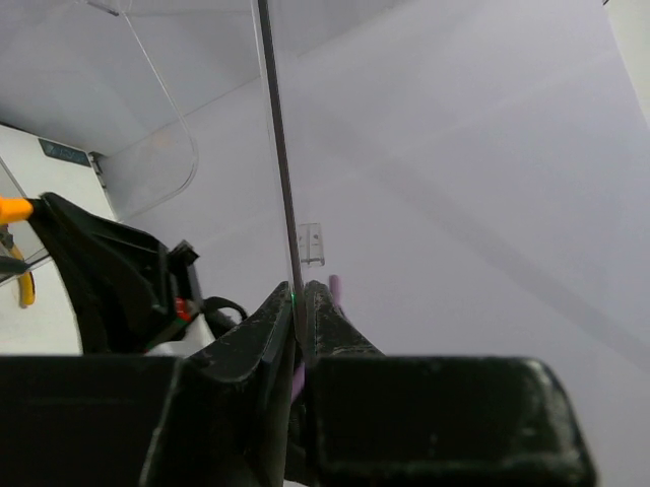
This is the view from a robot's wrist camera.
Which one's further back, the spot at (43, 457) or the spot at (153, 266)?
the spot at (153, 266)
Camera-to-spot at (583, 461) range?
3.0 cm
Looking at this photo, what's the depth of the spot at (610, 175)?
69.2 cm
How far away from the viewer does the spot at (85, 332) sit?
23.7 cm
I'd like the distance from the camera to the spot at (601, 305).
70.2 cm
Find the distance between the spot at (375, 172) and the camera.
75.3 cm
